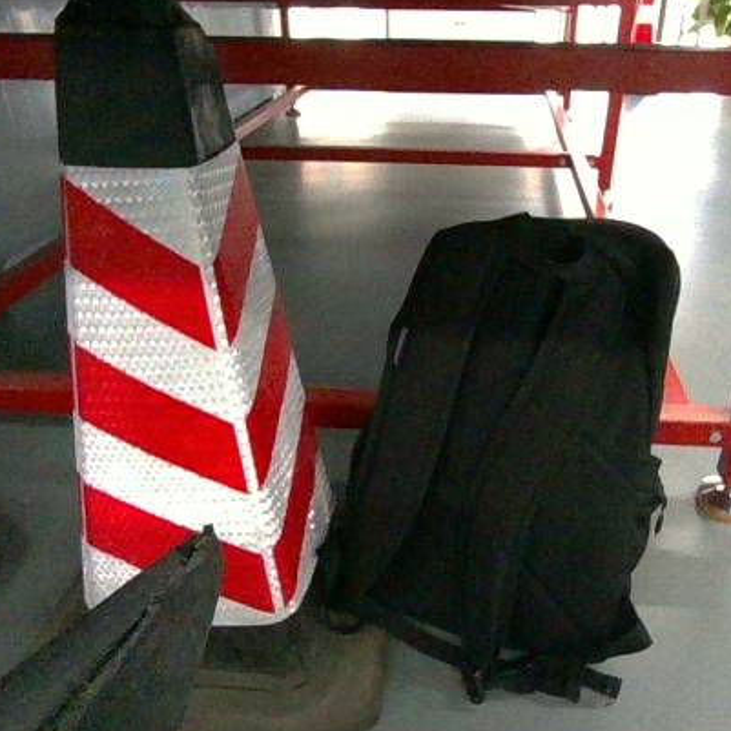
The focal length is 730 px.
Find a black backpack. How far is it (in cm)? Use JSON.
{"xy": [516, 462], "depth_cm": 67.0}
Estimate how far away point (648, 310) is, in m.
0.692
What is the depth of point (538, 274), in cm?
65.8
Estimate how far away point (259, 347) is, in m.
0.632
